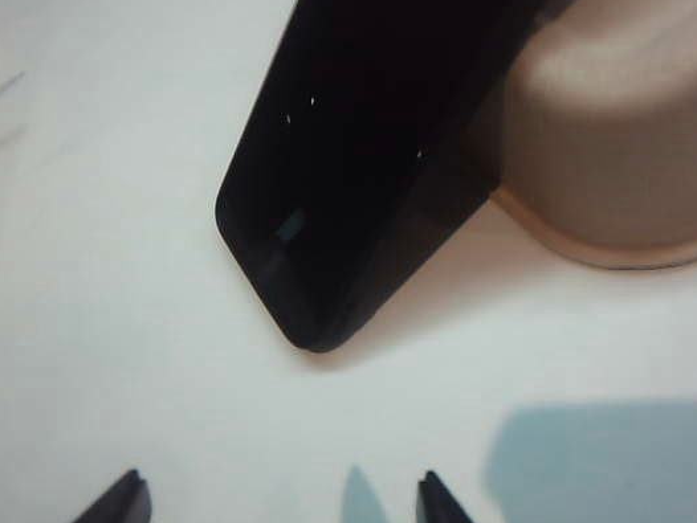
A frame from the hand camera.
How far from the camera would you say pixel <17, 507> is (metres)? Roughly 0.238 m from the viewpoint.
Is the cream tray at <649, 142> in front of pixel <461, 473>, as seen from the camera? yes
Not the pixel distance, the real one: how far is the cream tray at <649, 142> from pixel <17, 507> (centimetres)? It comes to 25.5 cm.
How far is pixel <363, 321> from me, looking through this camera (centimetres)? Depth: 19.6 cm.
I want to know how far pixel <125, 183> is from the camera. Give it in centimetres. Looks like 28.5 cm.
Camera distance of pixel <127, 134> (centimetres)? Somewhere near 29.8 cm.
